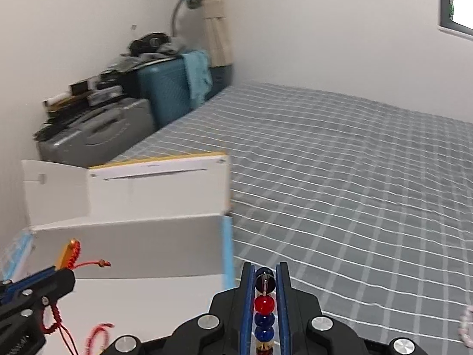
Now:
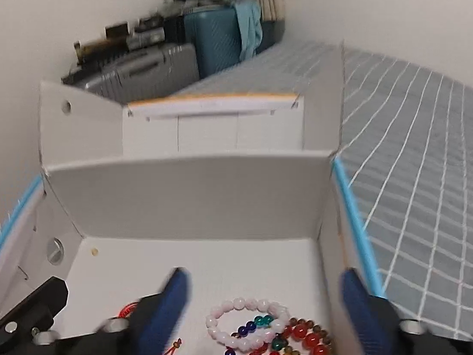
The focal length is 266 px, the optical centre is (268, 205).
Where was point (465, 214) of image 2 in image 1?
[375, 240]
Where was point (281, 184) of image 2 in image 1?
[193, 236]
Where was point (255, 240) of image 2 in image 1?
[185, 276]
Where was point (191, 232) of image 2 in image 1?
[139, 272]
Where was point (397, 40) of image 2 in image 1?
[335, 74]
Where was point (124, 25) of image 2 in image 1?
[86, 83]
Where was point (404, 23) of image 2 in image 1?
[341, 57]
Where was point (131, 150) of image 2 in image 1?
[96, 205]
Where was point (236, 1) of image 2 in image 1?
[185, 51]
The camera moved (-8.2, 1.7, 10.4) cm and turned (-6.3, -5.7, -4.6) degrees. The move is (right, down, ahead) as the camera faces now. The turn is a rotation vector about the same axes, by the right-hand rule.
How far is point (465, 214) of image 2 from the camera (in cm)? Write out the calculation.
Same point in image 1: (375, 240)
Lens distortion: too large to triangulate
Depth ≈ 34.9 cm
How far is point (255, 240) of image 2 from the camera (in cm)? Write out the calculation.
Same point in image 1: (185, 276)
Lens distortion: too large to triangulate
Depth ≈ 31.6 cm
